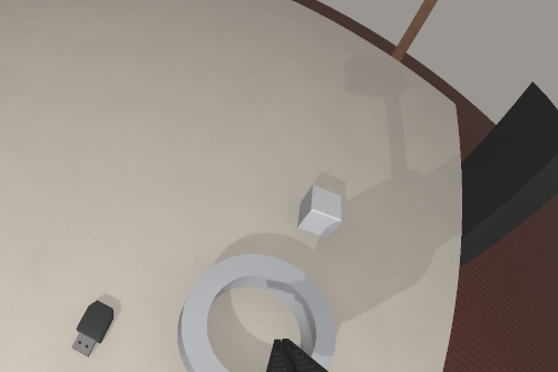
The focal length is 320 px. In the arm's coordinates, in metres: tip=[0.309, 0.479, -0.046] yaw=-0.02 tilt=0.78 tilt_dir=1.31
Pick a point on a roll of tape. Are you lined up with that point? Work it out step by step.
Roll of tape: pixel (260, 277)
Spot straight below the gripper: (254, 355)
Gap right in the picture ~ 0.000 m
Gap up in the picture ~ 0.053 m
Picture right, in the arm's axes = (cos(yaw), sin(yaw)) = (cos(-0.02), sin(-0.02)) = (1.000, -0.020)
Picture up, in the arm's axes = (-sin(yaw), cos(yaw)) = (0.020, 1.000)
Move = gap right * picture right + gap up * picture up = 0.000 * (1.000, -0.020) + 0.053 * (0.020, 1.000) = (0.001, 0.053) m
Target = tip + move = (0.309, 0.479) + (0.001, 0.053) = (0.310, 0.532) m
Length of the move = sqrt(0.001**2 + 0.053**2) = 0.053 m
Lined up (within 0.02 m)? 0.053 >= 0.02, so no
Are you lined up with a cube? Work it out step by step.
Cube: pixel (320, 212)
Spot straight below the gripper: (254, 355)
Gap right in the picture ~ 0.054 m
Gap up in the picture ~ 0.111 m
Picture right, in the arm's axes = (cos(yaw), sin(yaw)) = (cos(-0.02), sin(-0.02)) = (1.000, -0.020)
Picture up, in the arm's axes = (-sin(yaw), cos(yaw)) = (0.020, 1.000)
Move = gap right * picture right + gap up * picture up = 0.054 * (1.000, -0.020) + 0.111 * (0.020, 1.000) = (0.056, 0.110) m
Target = tip + move = (0.309, 0.479) + (0.056, 0.110) = (0.365, 0.589) m
Length of the move = sqrt(0.056**2 + 0.110**2) = 0.123 m
Lined up (within 0.02 m)? 0.123 >= 0.02, so no
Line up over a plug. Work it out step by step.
Plug: pixel (93, 326)
Spot straight below the gripper: (254, 355)
Gap right in the picture ~ -0.111 m
Gap up in the picture ~ 0.011 m
Picture right, in the arm's axes = (cos(yaw), sin(yaw)) = (cos(-0.02), sin(-0.02)) = (1.000, -0.020)
Picture up, in the arm's axes = (-sin(yaw), cos(yaw)) = (0.020, 1.000)
Move = gap right * picture right + gap up * picture up = -0.111 * (1.000, -0.020) + 0.011 * (0.020, 1.000) = (-0.111, 0.013) m
Target = tip + move = (0.309, 0.479) + (-0.111, 0.013) = (0.198, 0.492) m
Length of the move = sqrt((-0.111)**2 + 0.013**2) = 0.112 m
Lined up already (within 0.02 m)? 0.112 >= 0.02, so no
